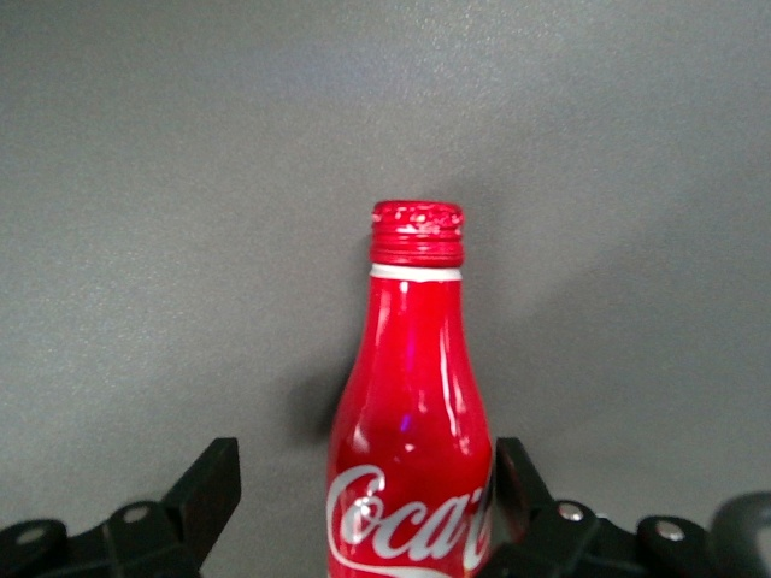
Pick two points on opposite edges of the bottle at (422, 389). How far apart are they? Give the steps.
Actual size ≈ 3.9 cm
Edges: (345, 389), (477, 389)
Size in the image = 477 − 345 = 132 px
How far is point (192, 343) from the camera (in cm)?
16.3
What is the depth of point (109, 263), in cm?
16.0
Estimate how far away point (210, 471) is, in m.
0.12
